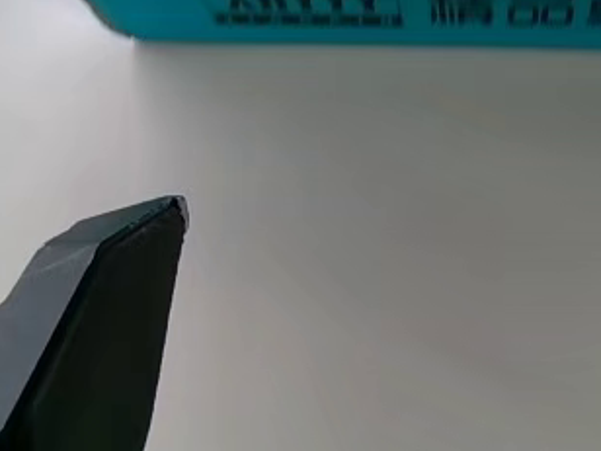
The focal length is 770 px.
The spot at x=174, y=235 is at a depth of 103 millimeters.
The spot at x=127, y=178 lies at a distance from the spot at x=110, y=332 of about 155 millimeters.
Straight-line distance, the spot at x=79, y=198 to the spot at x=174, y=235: 136 millimeters.
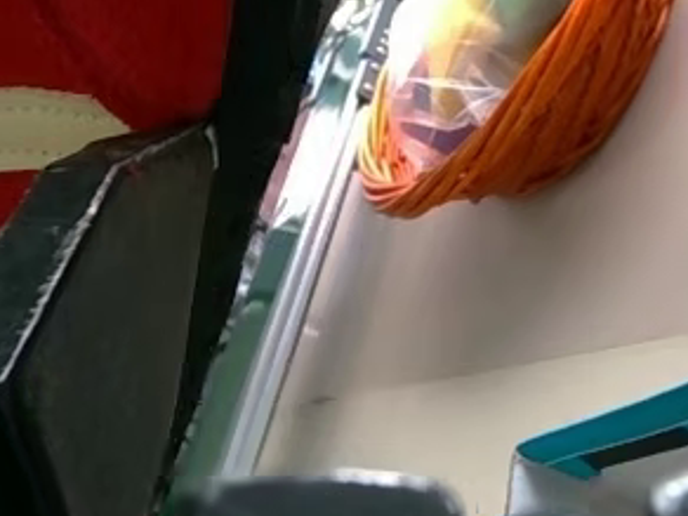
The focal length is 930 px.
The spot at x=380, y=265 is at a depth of 712 millimeters.
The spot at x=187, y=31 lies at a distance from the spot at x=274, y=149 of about 18 millimeters.
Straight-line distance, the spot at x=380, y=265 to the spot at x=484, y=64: 267 millimeters.
